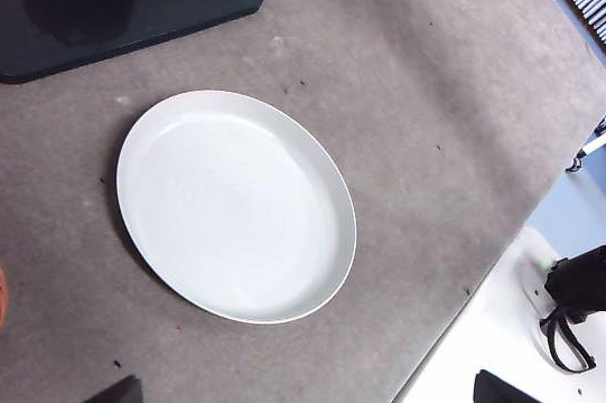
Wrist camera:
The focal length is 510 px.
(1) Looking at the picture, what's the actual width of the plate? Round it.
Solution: Approximately 19 centimetres.
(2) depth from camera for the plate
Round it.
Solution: Approximately 38 centimetres.
